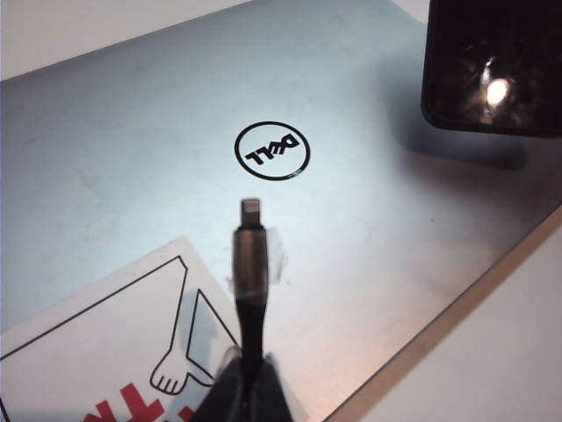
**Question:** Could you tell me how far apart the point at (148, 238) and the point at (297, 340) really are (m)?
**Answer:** 0.078 metres

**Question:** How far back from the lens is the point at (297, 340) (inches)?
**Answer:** 6.4 inches

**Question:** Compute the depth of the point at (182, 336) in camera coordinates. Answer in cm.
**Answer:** 15.6 centimetres

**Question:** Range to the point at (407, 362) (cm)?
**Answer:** 18.1 centimetres

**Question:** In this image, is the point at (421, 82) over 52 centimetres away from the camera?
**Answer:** no

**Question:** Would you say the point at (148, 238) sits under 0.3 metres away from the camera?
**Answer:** yes

